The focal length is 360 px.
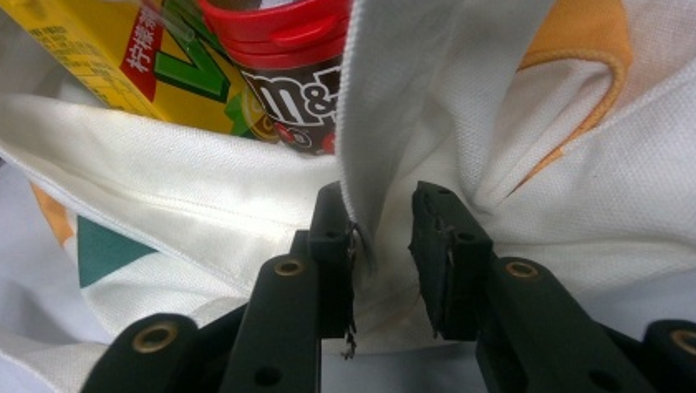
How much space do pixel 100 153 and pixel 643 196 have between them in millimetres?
161

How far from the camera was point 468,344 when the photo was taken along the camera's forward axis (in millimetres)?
104

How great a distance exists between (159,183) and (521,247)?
0.12 m

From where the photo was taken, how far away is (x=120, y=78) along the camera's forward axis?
115mm

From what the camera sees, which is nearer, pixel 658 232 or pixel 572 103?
pixel 658 232

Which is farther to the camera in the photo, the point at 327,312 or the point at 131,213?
the point at 131,213

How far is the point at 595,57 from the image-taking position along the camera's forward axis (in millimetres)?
97

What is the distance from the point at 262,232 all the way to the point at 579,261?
8.8cm

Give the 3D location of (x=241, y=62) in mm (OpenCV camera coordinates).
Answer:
(-30, -38, 101)

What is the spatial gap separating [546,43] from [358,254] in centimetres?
8.2

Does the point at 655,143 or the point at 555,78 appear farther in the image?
the point at 555,78

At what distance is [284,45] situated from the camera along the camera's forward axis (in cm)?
8.9

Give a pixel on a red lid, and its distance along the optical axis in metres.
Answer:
(285, 48), 0.090 metres

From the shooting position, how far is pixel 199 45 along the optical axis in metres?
0.13

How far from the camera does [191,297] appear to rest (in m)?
0.10

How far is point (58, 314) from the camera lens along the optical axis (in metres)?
0.15

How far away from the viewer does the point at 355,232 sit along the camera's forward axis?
0.09 metres

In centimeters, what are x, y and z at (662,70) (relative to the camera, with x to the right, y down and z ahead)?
(8.2, -3.3, 9.4)
